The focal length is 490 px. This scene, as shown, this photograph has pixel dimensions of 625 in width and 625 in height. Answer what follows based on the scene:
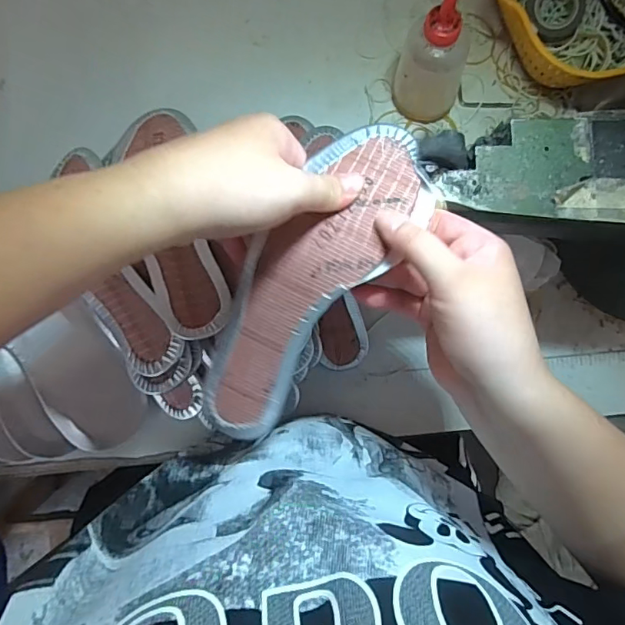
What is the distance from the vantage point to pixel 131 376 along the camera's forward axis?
0.424 meters

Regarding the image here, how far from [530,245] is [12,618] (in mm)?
458

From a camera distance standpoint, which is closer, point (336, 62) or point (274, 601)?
point (274, 601)

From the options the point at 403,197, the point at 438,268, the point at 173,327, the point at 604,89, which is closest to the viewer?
the point at 438,268

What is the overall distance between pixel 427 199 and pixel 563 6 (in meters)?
0.313

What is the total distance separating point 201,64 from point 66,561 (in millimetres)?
434

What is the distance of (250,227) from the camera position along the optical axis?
0.242 m

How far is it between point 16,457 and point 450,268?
0.418 meters

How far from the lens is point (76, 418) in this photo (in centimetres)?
47.1

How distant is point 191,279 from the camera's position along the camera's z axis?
40.7cm

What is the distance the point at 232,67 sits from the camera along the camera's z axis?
488 millimetres

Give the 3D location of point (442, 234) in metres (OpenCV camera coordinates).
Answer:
(0.081, -0.049, 0.291)

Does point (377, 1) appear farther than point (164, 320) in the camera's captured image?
Yes

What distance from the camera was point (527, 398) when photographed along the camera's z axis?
24.3 centimetres

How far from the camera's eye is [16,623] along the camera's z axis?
23.5 cm

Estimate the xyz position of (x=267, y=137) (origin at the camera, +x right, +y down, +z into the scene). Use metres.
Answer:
(-0.022, -0.092, 0.251)

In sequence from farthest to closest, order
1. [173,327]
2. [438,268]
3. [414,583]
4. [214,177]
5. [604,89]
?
[604,89], [173,327], [438,268], [214,177], [414,583]

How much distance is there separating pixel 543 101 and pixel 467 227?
284 mm

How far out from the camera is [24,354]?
18.33 inches

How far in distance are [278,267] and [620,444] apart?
0.720ft

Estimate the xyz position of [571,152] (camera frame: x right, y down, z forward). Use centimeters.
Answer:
(16.9, -10.5, 29.4)

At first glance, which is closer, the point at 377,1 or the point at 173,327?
the point at 173,327

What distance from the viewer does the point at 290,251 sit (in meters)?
0.296
